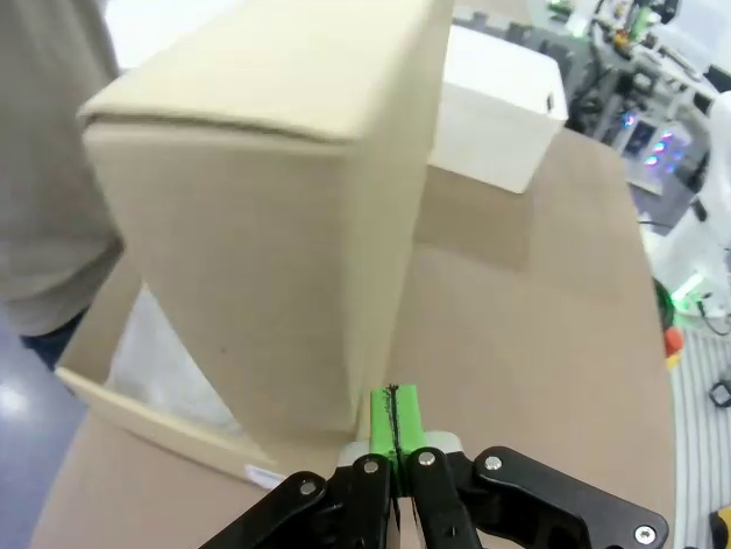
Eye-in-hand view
The distance from the camera to pixel (x=492, y=108) is 0.487 m.
The depth at pixel (x=433, y=220) is 0.528 m.
The range from the camera to pixel (x=109, y=233) is 0.467 m.
